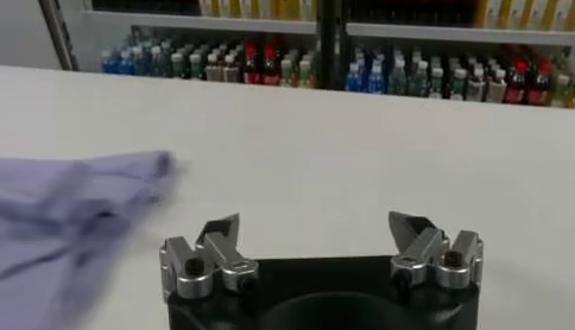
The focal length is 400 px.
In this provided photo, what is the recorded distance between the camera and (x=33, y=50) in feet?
7.821

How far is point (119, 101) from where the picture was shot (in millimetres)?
636

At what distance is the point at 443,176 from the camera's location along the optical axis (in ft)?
1.428

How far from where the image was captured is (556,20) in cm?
119.8

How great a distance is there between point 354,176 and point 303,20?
1065mm

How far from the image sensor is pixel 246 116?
57.6 cm

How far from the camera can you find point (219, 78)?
153.9 cm

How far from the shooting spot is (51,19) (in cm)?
224.9

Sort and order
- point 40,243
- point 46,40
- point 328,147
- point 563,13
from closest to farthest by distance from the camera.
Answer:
point 40,243 → point 328,147 → point 563,13 → point 46,40

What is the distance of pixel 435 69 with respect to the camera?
1.368 metres

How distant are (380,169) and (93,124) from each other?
40.0 centimetres

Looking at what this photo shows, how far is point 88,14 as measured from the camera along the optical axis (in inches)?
59.87

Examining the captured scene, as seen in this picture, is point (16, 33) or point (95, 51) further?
point (16, 33)

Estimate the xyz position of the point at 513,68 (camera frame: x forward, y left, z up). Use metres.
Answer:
(1.314, -0.799, 0.342)

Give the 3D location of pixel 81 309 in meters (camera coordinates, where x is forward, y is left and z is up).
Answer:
(0.311, 0.154, -0.109)

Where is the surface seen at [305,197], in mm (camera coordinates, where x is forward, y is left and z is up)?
(415, -20, -34)

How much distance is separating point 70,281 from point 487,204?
0.390 meters

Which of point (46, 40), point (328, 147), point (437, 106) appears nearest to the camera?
point (328, 147)

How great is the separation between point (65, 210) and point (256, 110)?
0.284 meters

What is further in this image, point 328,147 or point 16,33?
point 16,33

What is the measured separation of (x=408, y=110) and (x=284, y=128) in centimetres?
19.1

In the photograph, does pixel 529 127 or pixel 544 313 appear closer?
pixel 544 313

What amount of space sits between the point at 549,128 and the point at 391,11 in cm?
93.2
